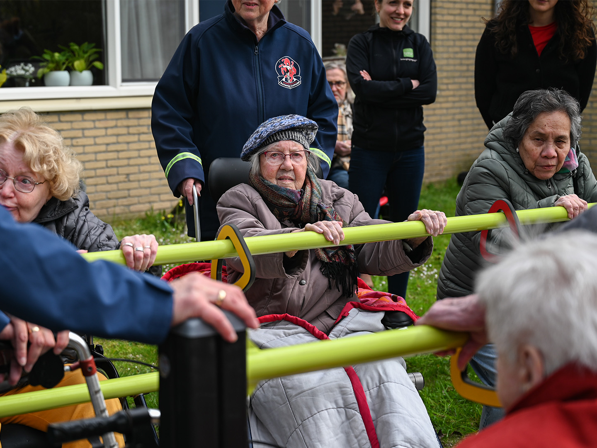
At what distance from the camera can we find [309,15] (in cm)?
891

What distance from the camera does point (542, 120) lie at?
3300 millimetres

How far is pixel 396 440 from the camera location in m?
2.44

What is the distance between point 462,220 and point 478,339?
1.29m

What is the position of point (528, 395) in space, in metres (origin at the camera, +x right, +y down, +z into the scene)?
(0.38, 0.28, 1.25)

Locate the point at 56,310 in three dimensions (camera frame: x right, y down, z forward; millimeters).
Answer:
(-379, 136, 1177)

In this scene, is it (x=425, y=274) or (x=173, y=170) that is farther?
(x=425, y=274)

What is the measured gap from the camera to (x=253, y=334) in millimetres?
2679

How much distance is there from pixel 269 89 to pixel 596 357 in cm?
280

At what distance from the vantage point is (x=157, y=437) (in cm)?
287

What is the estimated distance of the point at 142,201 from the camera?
315 inches

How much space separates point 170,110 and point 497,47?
7.58 feet

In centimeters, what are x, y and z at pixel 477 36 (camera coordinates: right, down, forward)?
(246, -258, 1036)

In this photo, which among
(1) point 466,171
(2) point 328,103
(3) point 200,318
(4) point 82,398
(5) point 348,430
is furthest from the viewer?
(1) point 466,171

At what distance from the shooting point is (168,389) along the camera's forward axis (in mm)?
1284

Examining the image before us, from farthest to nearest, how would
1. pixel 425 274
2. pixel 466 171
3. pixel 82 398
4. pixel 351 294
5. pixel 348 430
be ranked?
pixel 466 171 > pixel 425 274 > pixel 351 294 > pixel 348 430 > pixel 82 398

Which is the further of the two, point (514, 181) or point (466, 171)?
point (466, 171)

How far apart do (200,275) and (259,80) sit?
2510 mm

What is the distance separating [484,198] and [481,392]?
172 cm

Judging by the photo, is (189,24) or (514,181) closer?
(514,181)

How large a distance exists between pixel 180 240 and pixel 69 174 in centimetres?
426

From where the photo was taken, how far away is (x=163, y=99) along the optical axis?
12.3 feet

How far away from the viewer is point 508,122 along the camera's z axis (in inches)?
135
